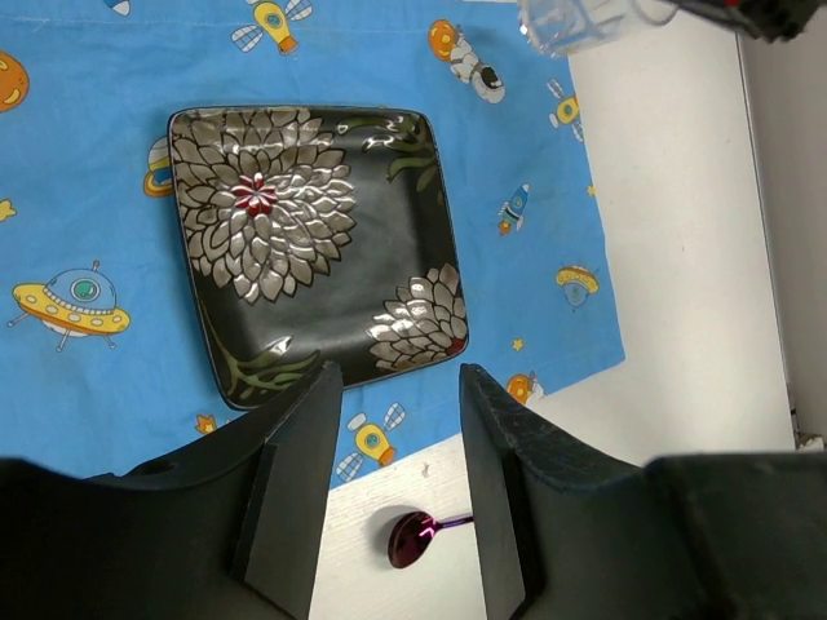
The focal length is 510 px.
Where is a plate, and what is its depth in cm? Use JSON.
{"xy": [314, 216], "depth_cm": 35.4}
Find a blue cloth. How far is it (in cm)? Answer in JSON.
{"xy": [110, 65], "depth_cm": 30.4}
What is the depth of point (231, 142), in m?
0.321
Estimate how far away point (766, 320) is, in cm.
66.5
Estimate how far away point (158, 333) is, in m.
0.311
